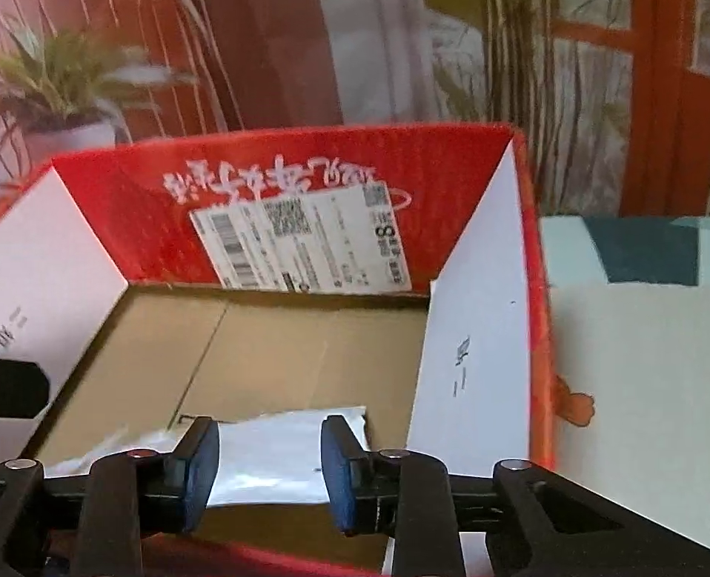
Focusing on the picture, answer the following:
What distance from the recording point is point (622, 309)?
345 millimetres

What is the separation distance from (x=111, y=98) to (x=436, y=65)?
0.354 metres

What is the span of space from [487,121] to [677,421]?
1.118 ft

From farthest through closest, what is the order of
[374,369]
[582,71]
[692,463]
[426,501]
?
[582,71]
[374,369]
[692,463]
[426,501]

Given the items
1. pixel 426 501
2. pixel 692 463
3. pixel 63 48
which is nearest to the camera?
pixel 426 501

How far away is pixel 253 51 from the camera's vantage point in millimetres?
503

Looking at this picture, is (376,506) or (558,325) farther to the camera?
(558,325)

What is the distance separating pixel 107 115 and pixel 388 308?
1.381ft

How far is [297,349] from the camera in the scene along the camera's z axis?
14.00 inches

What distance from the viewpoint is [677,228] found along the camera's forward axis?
1.352 ft

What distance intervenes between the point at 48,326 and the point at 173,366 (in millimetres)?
91

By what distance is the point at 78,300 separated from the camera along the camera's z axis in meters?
0.361

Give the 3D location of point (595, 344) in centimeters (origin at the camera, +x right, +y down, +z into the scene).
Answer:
(15.3, 3.4, 32.7)

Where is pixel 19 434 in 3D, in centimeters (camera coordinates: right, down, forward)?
(-20.7, 9.3, 29.4)

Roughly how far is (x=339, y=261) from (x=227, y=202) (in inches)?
3.12

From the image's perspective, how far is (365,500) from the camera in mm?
90

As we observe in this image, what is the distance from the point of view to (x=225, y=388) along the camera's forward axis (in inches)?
13.48

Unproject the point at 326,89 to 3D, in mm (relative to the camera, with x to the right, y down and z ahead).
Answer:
(-24, -195, 524)

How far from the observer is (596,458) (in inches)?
10.58

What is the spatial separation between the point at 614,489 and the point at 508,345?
0.130 m

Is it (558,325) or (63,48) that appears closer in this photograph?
(558,325)

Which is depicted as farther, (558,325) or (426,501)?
(558,325)

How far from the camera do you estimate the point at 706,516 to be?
0.228m
